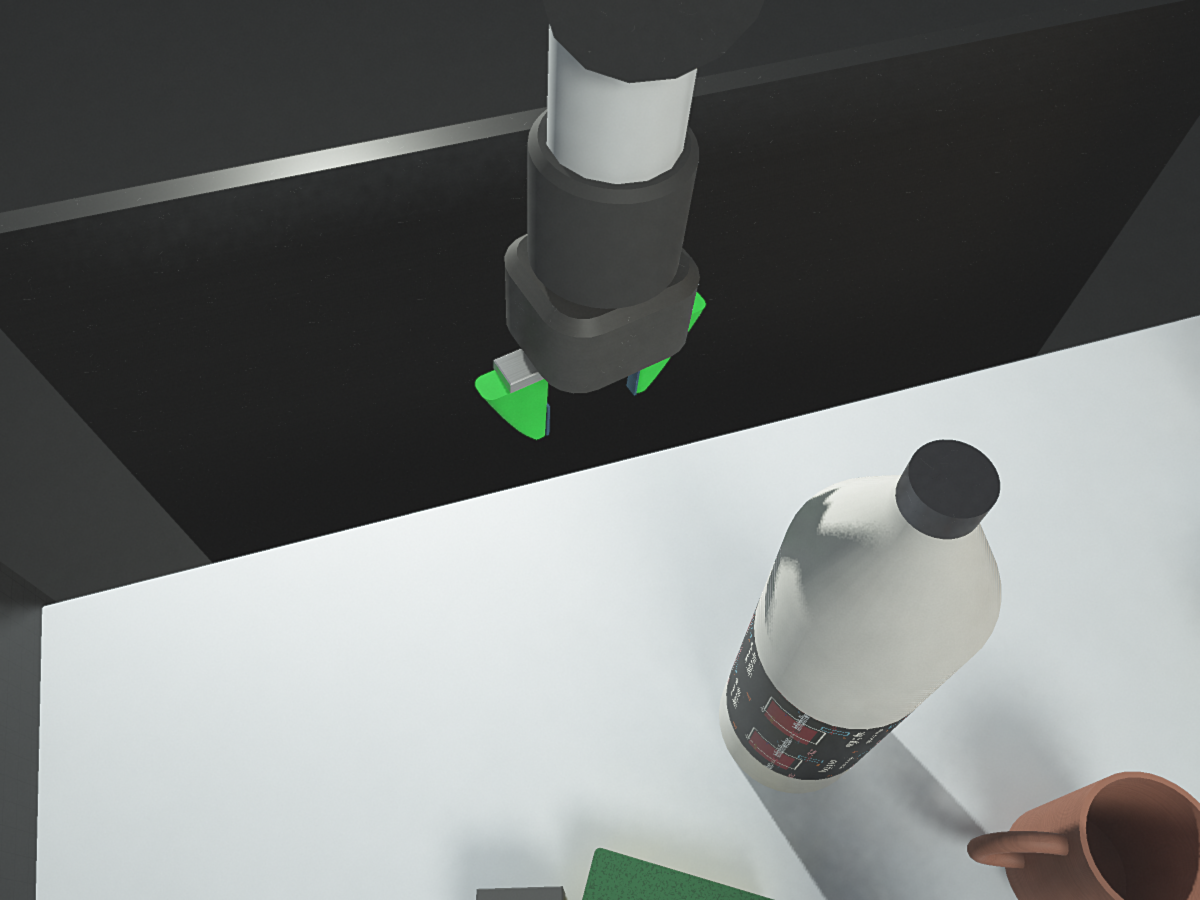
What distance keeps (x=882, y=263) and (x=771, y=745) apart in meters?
0.609

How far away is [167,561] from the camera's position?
141.5 centimetres

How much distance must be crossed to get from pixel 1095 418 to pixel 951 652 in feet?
1.393

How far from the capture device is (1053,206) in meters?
0.944

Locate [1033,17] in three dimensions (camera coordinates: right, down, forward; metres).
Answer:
(0.349, -0.348, 0.741)

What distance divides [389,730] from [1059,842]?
1.234 ft

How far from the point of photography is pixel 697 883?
1.602ft

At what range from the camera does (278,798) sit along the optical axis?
1.801 feet

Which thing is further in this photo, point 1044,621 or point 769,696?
point 1044,621

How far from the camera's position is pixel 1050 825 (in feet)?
1.578

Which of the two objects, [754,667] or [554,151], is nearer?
[554,151]

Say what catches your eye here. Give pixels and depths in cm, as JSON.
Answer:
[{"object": "bottle", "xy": [863, 617], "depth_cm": 34.1}]

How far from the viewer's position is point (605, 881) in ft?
1.604

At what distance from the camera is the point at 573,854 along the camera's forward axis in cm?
53.3

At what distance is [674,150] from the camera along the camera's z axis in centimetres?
28.1

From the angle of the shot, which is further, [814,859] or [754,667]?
[814,859]

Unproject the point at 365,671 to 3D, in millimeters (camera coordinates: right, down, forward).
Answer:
(-150, 142, 588)

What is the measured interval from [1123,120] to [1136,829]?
65.6 cm
